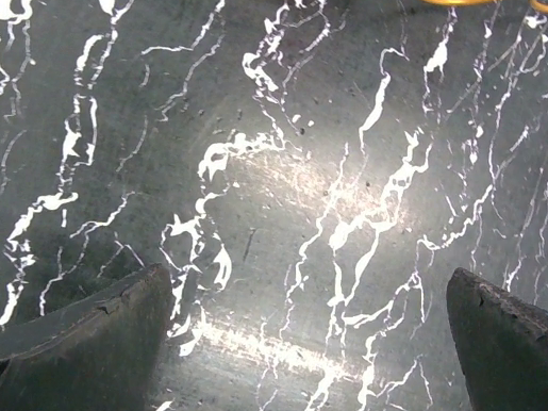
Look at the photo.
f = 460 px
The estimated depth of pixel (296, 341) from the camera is 335 mm.
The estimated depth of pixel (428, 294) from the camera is 355 mm.
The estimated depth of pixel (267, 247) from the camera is 332 mm.
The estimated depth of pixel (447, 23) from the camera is 360 mm.
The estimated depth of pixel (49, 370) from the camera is 86 mm.
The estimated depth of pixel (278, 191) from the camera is 333 mm.
